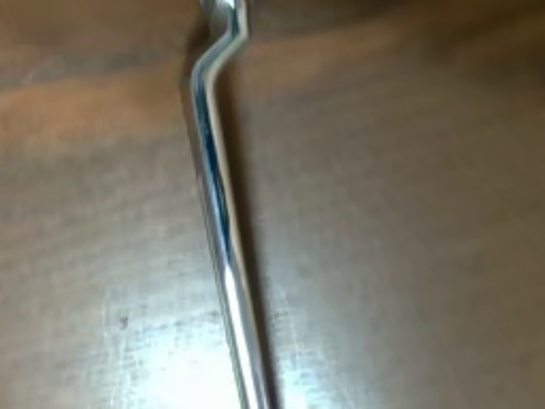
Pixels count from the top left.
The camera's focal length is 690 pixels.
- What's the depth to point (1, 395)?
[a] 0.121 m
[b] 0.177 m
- [b] 0.177 m
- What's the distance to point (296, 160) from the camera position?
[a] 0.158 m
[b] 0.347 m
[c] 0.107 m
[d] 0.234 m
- [a] 0.158 m
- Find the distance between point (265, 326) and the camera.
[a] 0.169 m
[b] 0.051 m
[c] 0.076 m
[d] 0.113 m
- [a] 0.169 m
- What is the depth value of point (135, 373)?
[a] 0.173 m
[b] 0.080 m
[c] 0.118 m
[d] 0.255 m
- [a] 0.173 m
